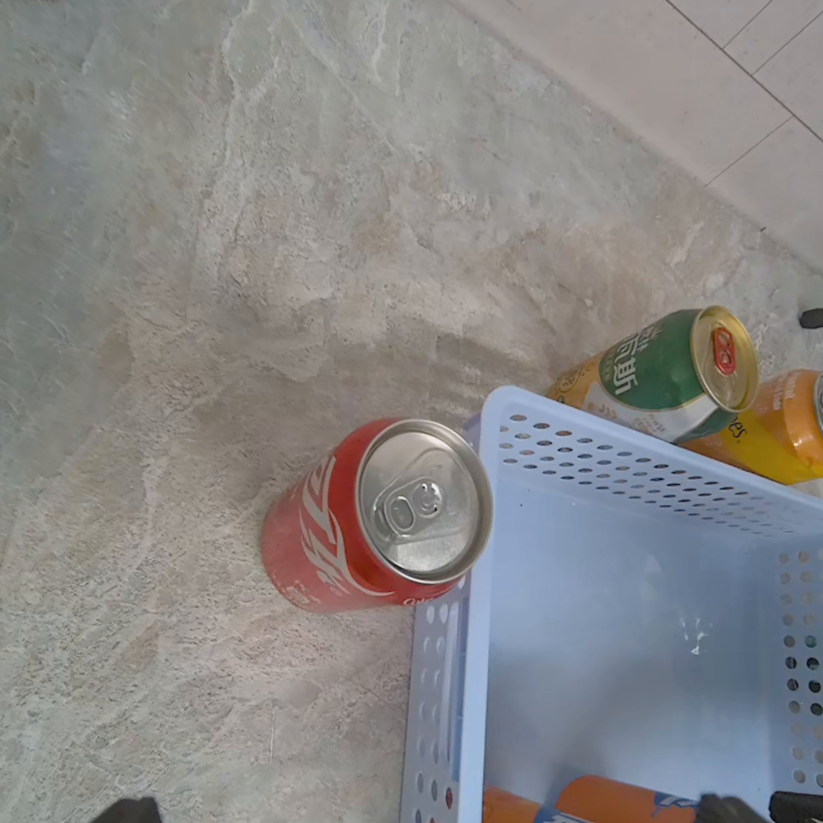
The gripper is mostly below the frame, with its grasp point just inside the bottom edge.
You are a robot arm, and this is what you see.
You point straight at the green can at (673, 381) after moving 12.3 cm to the right and 0.3 cm up.
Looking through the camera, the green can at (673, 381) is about 29.1 cm away.
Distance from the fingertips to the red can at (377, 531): 10.0 cm.
